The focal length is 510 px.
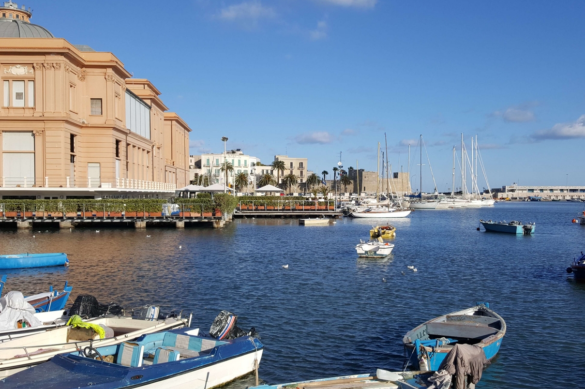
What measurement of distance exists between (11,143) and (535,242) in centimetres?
5500

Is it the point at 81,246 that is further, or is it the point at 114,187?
the point at 114,187

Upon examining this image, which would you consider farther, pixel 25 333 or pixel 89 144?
pixel 89 144

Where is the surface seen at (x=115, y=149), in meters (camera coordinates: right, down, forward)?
(-20.70, -5.29, 59.77)

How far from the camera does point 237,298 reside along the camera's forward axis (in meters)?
22.7

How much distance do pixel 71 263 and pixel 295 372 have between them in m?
22.1

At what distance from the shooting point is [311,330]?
59.7ft

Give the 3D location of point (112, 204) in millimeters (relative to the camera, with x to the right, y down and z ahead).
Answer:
(-19372, 1066, 54905)

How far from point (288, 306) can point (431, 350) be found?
8926 millimetres

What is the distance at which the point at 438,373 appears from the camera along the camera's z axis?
38.1 ft

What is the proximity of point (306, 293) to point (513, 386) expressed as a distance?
11653 mm

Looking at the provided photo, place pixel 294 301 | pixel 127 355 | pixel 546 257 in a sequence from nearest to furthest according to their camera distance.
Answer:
pixel 127 355, pixel 294 301, pixel 546 257

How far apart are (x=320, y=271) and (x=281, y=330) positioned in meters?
12.8

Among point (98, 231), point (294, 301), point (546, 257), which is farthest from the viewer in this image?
point (98, 231)

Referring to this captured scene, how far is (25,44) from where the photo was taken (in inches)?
2156

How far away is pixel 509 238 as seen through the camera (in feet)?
177

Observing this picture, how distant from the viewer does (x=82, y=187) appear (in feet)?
186

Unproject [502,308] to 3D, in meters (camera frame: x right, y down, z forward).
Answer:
(8.89, 4.81, 21.59)

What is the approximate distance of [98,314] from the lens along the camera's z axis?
53.7 ft

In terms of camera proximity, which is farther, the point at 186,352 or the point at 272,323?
the point at 272,323

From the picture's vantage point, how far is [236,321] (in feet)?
55.4

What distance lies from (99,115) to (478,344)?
55.0m

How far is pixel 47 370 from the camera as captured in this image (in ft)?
36.5
